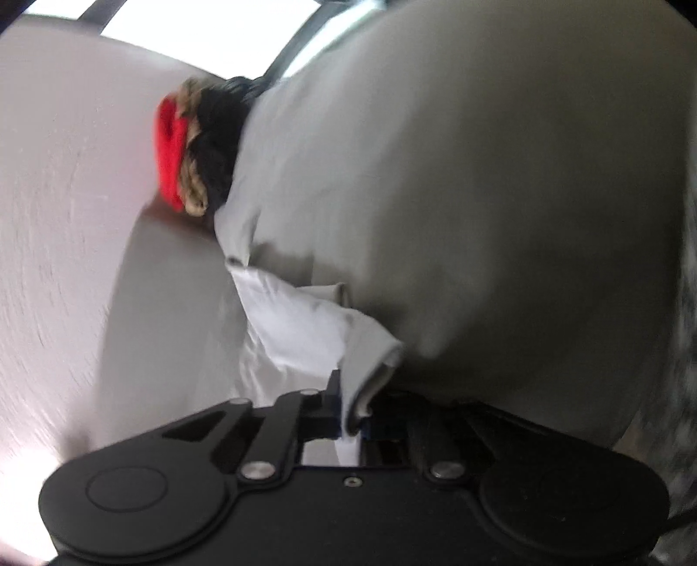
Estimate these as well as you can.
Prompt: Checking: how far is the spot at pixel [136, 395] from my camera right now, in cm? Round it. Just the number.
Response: 56

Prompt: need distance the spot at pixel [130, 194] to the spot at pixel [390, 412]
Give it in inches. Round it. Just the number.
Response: 30

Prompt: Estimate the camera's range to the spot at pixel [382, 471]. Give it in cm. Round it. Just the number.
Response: 6

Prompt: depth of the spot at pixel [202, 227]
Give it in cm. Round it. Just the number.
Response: 54

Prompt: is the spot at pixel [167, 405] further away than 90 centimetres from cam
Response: no

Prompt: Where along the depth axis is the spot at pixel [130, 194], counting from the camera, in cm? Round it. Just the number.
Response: 57

